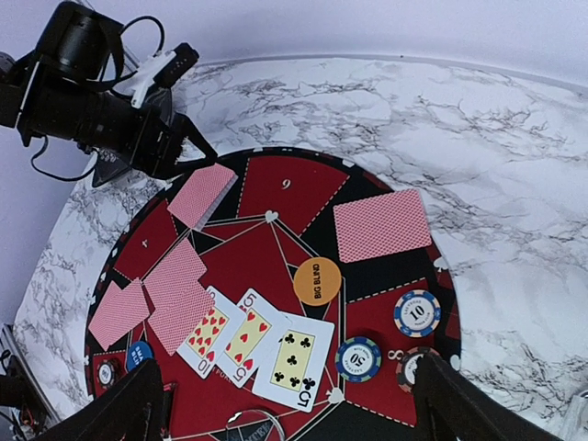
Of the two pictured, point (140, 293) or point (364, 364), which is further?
point (140, 293)

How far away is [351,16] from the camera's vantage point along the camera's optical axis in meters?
0.394

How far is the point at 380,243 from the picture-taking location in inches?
11.77

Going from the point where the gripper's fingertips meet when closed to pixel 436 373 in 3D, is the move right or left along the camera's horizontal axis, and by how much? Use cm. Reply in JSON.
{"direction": "right", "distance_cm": 4.3}

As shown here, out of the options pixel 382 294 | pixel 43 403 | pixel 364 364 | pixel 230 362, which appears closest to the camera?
pixel 364 364

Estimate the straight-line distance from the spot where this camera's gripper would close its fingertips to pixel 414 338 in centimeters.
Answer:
19.8

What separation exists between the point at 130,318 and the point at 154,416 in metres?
0.342

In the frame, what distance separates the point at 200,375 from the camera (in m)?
0.305

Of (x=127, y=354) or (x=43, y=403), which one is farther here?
(x=43, y=403)

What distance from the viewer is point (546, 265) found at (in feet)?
0.743

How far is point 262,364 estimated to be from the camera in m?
0.289

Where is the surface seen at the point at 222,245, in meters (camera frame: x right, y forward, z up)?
(-0.075, 0.368, -0.033)

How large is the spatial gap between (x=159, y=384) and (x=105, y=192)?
542 millimetres

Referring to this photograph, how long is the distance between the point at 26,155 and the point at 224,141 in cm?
48.2

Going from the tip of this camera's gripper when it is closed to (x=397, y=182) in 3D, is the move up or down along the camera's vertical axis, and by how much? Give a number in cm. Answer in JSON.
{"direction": "up", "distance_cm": 9.0}

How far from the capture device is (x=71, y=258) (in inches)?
19.38

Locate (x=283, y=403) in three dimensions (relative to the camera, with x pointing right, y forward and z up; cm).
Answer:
(-0.3, 26.3, -17.4)

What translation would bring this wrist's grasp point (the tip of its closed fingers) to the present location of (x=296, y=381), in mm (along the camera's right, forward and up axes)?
(8, 175, -100)

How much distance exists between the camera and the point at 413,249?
28.4 cm

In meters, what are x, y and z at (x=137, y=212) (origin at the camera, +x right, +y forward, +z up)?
(-0.235, 0.464, 0.009)

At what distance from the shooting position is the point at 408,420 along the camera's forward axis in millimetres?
218

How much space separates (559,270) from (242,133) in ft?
1.413

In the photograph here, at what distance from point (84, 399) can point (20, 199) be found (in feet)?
1.512

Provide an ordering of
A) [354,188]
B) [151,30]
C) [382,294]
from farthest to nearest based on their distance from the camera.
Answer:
[151,30] → [354,188] → [382,294]

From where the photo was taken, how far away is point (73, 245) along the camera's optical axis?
1.653ft

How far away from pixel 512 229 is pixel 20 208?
0.859 metres

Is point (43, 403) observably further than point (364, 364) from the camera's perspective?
Yes
